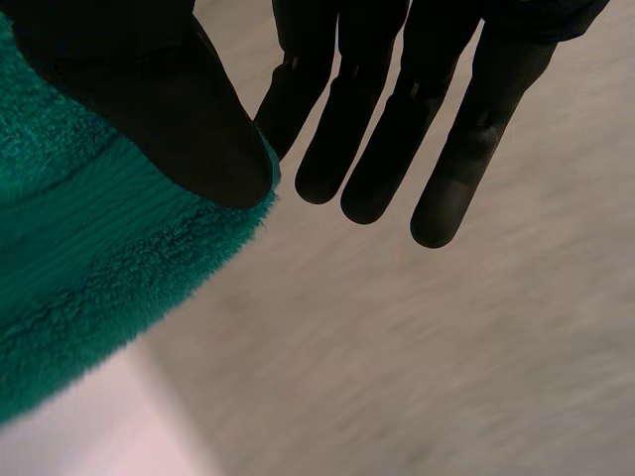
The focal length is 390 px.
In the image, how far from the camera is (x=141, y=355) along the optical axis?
476 millimetres

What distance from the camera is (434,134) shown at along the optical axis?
19.00 inches

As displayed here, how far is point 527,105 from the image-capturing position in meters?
0.474
